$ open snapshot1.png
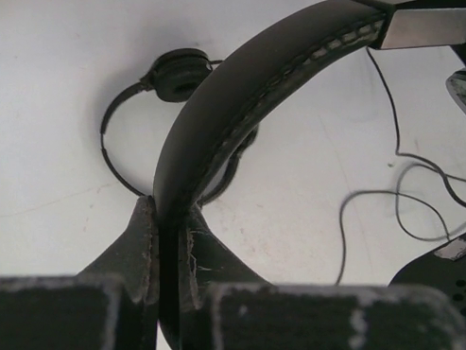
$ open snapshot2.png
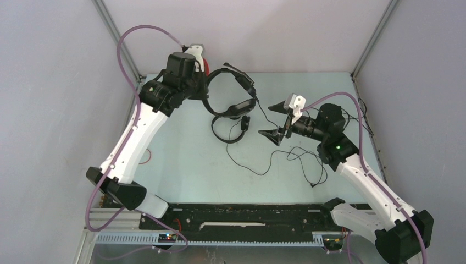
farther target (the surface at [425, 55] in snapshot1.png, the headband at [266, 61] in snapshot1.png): the surface at [425, 55] in snapshot1.png
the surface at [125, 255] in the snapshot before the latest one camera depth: 3.5 inches
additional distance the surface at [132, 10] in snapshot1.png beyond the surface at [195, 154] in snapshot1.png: 14.6 inches
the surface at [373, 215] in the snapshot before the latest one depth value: 21.7 inches
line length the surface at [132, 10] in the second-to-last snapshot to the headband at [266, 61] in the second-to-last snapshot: 17.0 inches
